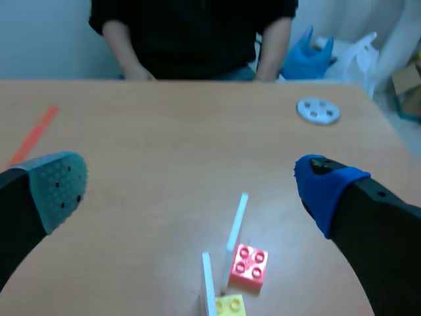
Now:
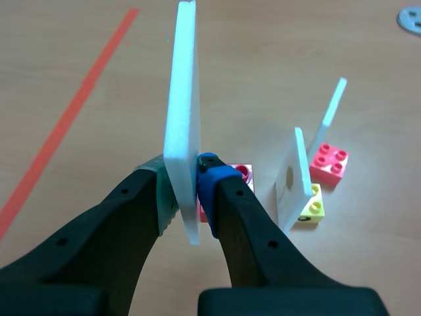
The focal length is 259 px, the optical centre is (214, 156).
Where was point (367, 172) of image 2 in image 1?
[288, 268]
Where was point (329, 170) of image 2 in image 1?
[250, 276]
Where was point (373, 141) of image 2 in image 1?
[290, 232]
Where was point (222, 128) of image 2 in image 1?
[143, 236]
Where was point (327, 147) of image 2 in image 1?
[246, 250]
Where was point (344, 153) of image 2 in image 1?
[262, 254]
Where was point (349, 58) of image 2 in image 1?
[262, 148]
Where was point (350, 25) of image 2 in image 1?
[260, 116]
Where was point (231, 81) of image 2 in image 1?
[153, 181]
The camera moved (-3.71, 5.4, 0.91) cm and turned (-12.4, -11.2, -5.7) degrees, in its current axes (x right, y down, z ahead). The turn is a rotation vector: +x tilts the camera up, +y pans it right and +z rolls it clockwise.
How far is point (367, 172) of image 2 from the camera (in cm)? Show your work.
Same point in image 1: (288, 268)
Lens distortion: small
With the camera's turn undone = (288, 268) rotated by (12.4, 11.2, 5.7) degrees = (330, 221)
Parallax in y = 221 - 172 = 49 px
Pixels from centre = 221 - 156 = 65 px
Depth = (focal length * move down - pixels from centre * move ahead) / parallax = (259 * 5.4 - 65 * 0.91) / 49 = (1398.6 - 59.15) / 49 = 1339.45 / 49 = 27.3 cm
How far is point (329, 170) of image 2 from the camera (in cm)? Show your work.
Same point in image 1: (250, 276)
Lens distortion: small
With the camera's turn undone = (250, 276) rotated by (12.4, 11.2, 5.7) degrees = (290, 222)
Parallax in y = 222 - 170 = 52 px
Pixels from centre = 222 - 156 = 66 px
Depth = (focal length * move down - pixels from centre * move ahead) / parallax = (259 * 5.4 - 66 * 0.91) / 52 = (1398.6 - 60.06) / 52 = 1338.54 / 52 = 25.7 cm
